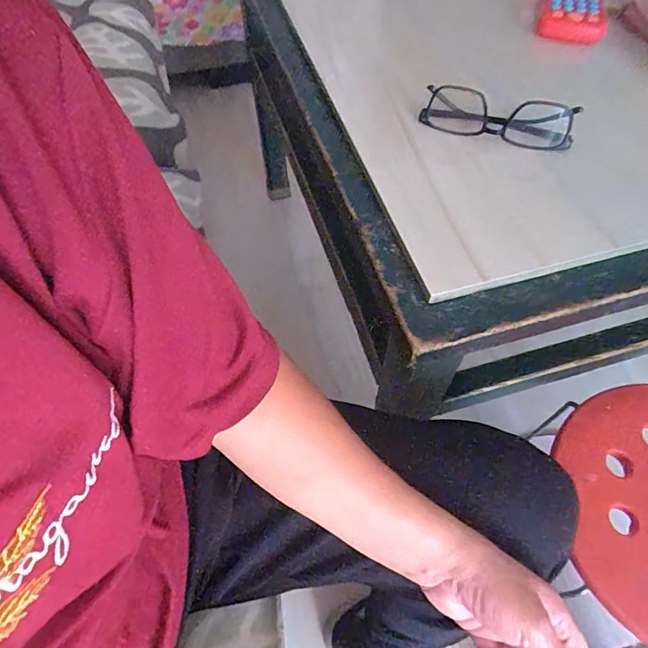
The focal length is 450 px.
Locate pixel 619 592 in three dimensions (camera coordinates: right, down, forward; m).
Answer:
(0.306, 0.278, 0.466)

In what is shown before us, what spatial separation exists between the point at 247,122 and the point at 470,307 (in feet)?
4.131

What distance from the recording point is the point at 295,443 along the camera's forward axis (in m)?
0.287

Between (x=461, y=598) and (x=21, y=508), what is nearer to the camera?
(x=21, y=508)

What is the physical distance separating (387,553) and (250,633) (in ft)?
0.700

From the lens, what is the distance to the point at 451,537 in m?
0.290

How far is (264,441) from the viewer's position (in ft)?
0.941

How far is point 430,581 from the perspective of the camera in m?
0.294

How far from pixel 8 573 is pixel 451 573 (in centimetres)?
24.3

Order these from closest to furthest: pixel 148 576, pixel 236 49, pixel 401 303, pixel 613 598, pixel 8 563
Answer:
pixel 8 563
pixel 148 576
pixel 401 303
pixel 613 598
pixel 236 49

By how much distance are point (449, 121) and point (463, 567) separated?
36.6 cm

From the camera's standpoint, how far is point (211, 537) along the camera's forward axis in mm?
346

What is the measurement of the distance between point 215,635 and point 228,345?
11.91 inches

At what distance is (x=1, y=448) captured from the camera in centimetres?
14.5

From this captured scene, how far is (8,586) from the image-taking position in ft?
0.500

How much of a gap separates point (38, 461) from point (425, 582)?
24.9 centimetres

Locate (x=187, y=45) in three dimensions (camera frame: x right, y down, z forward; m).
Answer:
(-0.406, -0.829, 1.341)

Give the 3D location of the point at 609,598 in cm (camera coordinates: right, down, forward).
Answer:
(29.5, 28.3, 46.4)

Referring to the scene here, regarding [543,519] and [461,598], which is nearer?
[461,598]

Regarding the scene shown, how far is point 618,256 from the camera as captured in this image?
1.148 feet

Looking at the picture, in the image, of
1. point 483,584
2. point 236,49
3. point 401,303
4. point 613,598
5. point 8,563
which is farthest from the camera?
point 236,49

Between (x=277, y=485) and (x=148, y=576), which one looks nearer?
(x=148, y=576)

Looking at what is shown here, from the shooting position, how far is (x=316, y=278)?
1592 millimetres
